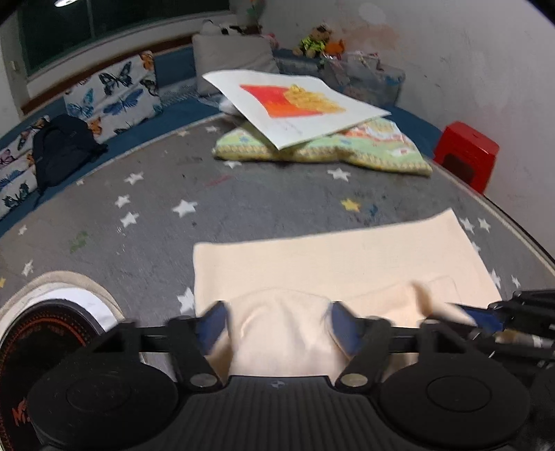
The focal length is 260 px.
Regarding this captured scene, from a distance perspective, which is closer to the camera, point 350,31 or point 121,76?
point 121,76

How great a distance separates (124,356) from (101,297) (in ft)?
0.59

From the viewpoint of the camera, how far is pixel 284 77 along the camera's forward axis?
417mm

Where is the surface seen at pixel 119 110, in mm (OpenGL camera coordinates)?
(-923, 768, -1126)

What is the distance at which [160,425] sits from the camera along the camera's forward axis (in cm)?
4.4

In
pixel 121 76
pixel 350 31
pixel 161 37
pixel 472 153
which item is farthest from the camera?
pixel 161 37

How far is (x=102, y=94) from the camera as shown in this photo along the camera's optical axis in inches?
40.68

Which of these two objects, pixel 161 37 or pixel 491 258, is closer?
pixel 491 258

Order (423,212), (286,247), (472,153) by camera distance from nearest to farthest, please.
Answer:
(286,247), (423,212), (472,153)

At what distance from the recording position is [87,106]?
3.316ft

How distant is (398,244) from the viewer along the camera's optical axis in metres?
0.24

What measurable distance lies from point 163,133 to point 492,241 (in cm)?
130.5

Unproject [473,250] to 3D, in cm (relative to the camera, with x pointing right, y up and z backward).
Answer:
(22.6, -0.7, -23.8)

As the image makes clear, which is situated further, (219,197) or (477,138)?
(477,138)

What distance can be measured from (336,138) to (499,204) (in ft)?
4.38

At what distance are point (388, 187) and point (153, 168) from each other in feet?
1.06

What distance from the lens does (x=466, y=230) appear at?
267mm

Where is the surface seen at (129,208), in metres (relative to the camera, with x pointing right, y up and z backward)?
(-0.180, 0.043, -0.271)

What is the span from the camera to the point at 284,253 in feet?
0.77

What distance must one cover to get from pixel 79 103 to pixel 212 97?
0.85m

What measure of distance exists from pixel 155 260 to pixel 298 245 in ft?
0.45

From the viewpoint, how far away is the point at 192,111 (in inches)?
49.61

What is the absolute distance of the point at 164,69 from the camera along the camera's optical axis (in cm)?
125.8
